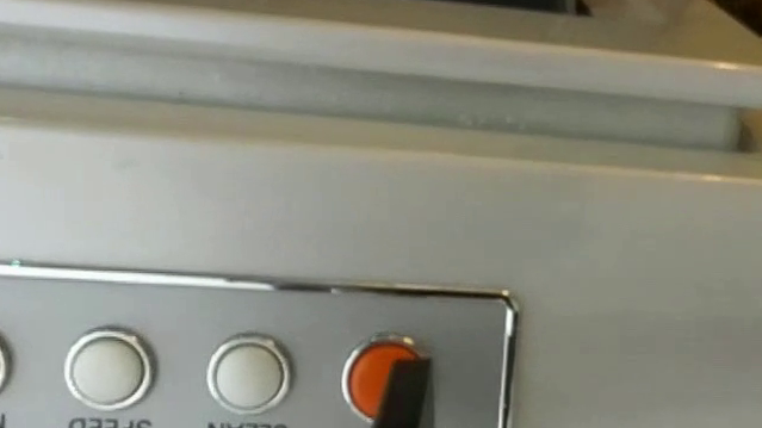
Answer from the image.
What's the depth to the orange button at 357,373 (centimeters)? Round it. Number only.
17
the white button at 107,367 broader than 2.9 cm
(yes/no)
no
